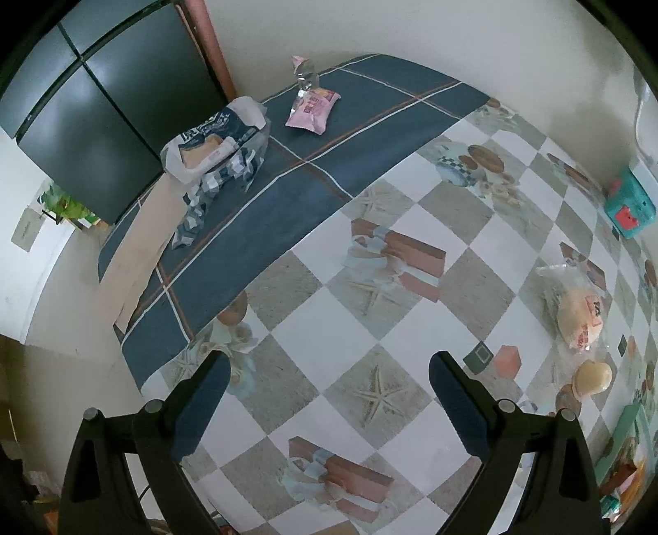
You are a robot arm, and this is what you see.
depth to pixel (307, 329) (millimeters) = 206
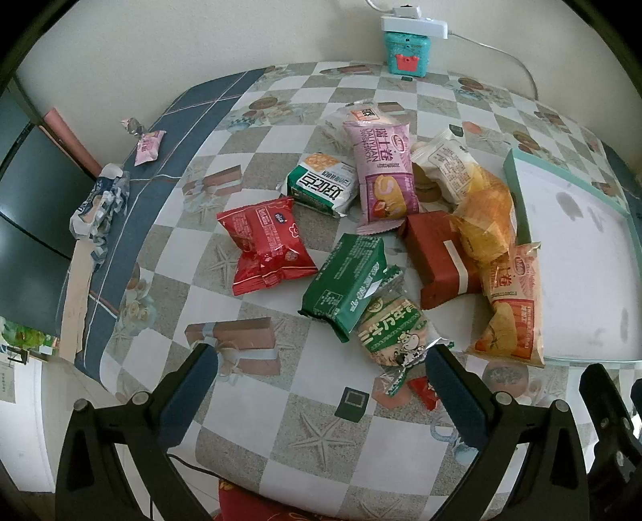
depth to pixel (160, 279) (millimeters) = 239
